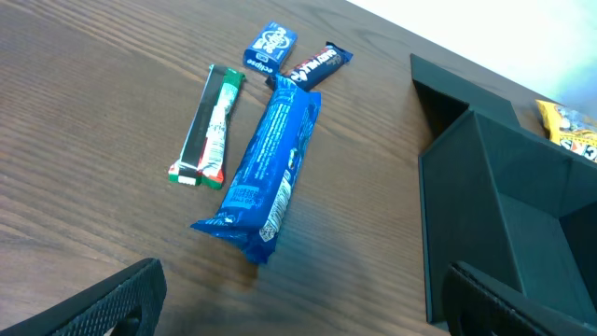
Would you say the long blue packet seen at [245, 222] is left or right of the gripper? left
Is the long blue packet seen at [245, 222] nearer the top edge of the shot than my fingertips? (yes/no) yes
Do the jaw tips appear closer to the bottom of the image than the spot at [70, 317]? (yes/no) no
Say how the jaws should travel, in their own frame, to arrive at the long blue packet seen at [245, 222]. 33 mm left; 38 mm down; 80 mm forward
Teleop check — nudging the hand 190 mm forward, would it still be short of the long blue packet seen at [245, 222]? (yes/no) no
